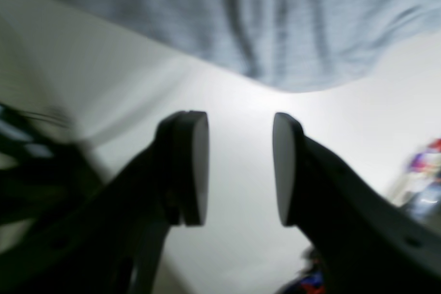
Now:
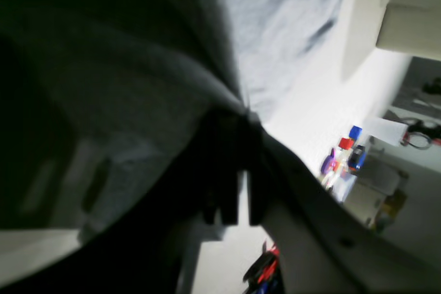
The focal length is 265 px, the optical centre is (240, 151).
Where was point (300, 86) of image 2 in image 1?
[406, 52]
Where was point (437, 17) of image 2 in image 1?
out of view
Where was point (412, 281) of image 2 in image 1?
on the gripper
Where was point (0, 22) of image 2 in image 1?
out of view
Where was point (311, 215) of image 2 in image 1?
on the gripper
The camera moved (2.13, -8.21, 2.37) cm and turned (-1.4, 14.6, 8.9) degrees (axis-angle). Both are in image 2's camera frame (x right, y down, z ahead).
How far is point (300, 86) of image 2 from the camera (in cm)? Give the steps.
In image 1: (406, 52)
Lens distortion: small
Without the rotation = (406, 52) rotated by (1.4, -14.6, -8.9) degrees = (309, 38)
Parallax in y = 38 − 86 = -48 px
Pixels from centre = 38 − 151 = -113 px
Depth = (focal length × move down − pixels from centre × move ahead) / parallax = (265 × (-8.21) − (-113) × 2.37) / (-48) = (-2175.65 − (-267.81)) / (-48) = -1907.84 / (-48) = 39.7 cm
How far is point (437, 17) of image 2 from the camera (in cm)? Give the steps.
In image 1: out of view, so can't triangulate
Depth ≈ 53.0 cm
